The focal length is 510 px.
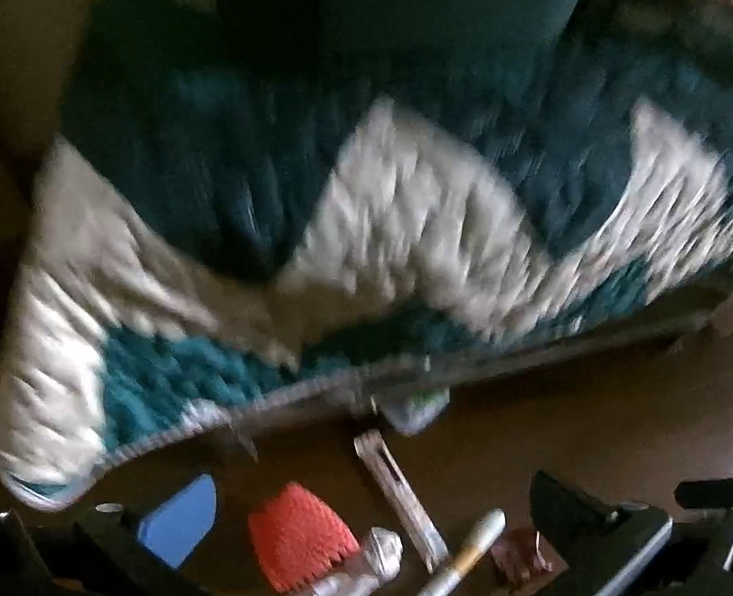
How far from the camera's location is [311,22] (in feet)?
0.677

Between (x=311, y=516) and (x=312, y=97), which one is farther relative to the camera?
(x=311, y=516)

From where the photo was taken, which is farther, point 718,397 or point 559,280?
point 718,397

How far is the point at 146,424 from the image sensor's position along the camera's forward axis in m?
0.278

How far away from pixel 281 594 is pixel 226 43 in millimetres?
456

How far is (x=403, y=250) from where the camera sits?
20.5cm

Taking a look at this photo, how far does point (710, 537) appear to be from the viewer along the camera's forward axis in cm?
7.0

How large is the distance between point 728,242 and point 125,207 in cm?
35.0

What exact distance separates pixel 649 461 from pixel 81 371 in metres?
0.577

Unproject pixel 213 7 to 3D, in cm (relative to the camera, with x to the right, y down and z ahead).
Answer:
(-9.0, -17.4, 26.1)

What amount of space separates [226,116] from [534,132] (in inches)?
5.34

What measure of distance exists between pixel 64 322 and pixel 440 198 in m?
0.164

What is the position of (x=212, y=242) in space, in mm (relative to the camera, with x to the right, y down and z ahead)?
(-58, -22, 189)

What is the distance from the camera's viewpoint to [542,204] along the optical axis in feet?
0.687

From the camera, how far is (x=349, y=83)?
8.73 inches

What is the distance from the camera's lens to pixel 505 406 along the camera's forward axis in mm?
544

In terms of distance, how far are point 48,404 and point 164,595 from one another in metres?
0.186

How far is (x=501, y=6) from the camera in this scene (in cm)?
21.3

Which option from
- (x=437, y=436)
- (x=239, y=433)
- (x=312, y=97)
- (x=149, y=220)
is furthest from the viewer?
(x=437, y=436)

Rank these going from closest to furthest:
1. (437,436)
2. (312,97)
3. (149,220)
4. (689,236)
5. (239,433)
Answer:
(149,220)
(312,97)
(689,236)
(239,433)
(437,436)

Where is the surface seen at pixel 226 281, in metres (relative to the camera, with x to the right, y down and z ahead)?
(-0.056, -0.007, 0.203)

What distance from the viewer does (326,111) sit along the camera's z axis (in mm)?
211

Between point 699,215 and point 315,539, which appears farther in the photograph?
point 315,539
